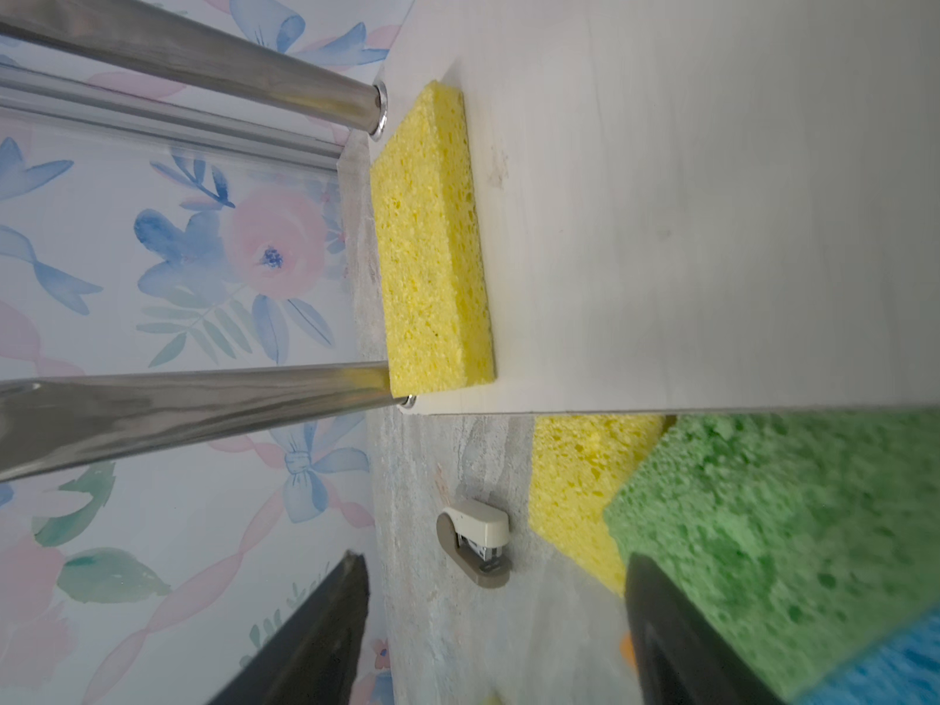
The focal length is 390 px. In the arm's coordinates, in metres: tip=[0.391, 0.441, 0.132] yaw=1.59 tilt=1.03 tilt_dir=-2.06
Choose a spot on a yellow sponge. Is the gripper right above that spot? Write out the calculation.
Yellow sponge: pixel (437, 314)
Spot straight below the gripper: (662, 505)
Error right in the picture ≈ -0.081 m
Error up in the picture ≈ 0.064 m
Picture right, in the arm's axes = (cos(yaw), sin(yaw)) = (cos(1.59), sin(1.59)) = (-0.019, 1.000)
Picture up, in the arm's axes = (-sin(yaw), cos(yaw)) = (-1.000, -0.019)
Move = error right · picture right + error up · picture up = -0.081 · (-0.019, 1.000) + 0.064 · (-1.000, -0.019) = (-0.062, -0.082) m
New position = tip + move = (0.391, 0.441) + (-0.062, -0.082) = (0.329, 0.359) m
Distance to move = √((-0.062)² + (-0.082)²) = 0.103 m
Lined up (within 0.02 m)? 0.103 ≥ 0.02, so no
